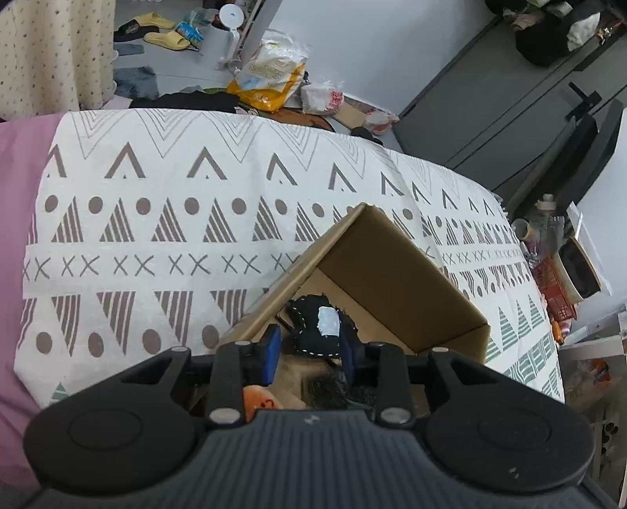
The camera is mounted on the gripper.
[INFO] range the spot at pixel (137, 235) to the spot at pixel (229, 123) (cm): 18.0
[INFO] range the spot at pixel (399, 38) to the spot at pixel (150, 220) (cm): 142.0
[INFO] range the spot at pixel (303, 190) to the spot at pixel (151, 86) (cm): 100.8
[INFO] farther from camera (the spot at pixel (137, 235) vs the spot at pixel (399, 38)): spot at pixel (399, 38)
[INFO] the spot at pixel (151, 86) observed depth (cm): 86.1
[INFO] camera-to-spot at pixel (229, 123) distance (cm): 31.5
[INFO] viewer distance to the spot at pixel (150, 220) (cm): 23.0
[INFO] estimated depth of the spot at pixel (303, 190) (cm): 32.7
